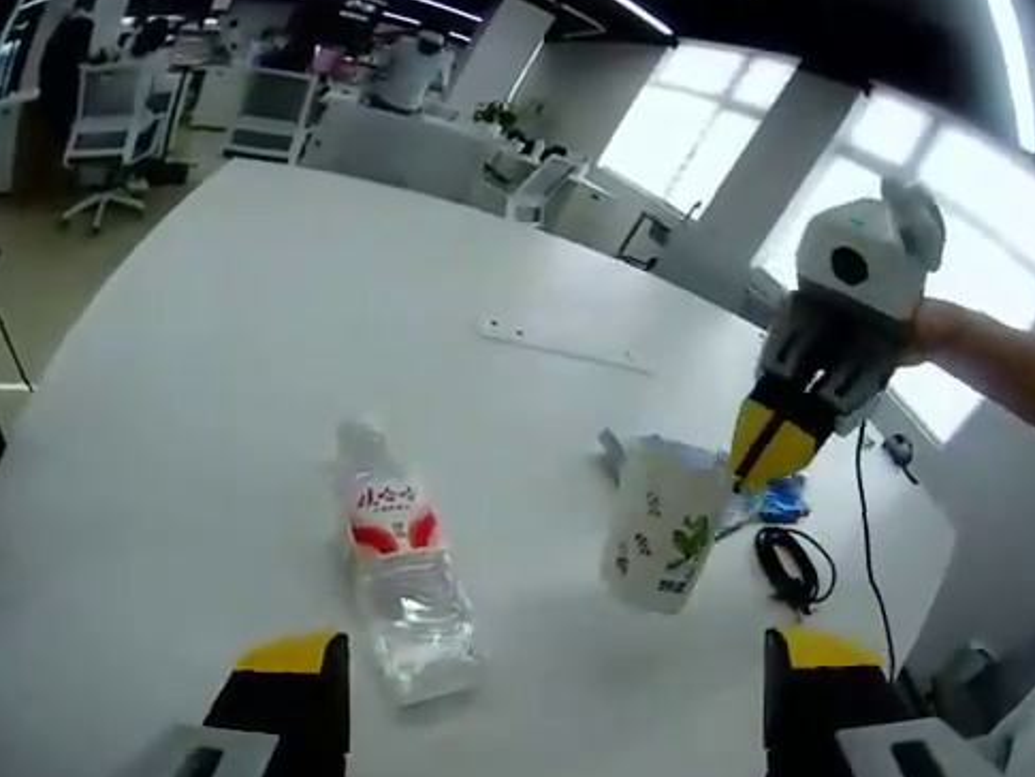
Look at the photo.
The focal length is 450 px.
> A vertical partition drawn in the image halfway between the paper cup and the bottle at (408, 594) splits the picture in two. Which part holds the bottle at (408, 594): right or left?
left
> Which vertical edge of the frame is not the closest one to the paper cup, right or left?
left
